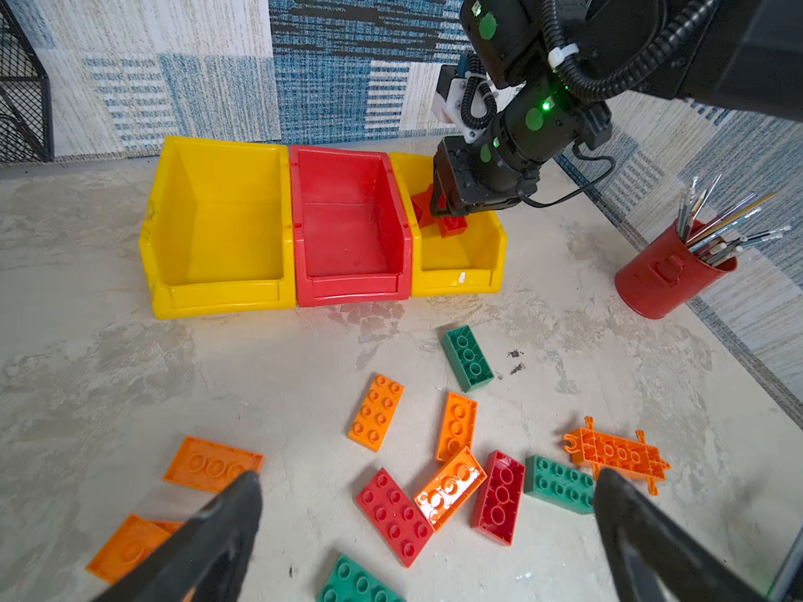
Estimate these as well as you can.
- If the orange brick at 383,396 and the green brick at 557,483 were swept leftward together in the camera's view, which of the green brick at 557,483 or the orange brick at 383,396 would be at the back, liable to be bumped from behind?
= the green brick
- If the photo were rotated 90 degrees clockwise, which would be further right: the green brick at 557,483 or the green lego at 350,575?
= the green brick
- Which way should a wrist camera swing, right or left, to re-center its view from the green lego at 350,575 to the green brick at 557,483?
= right
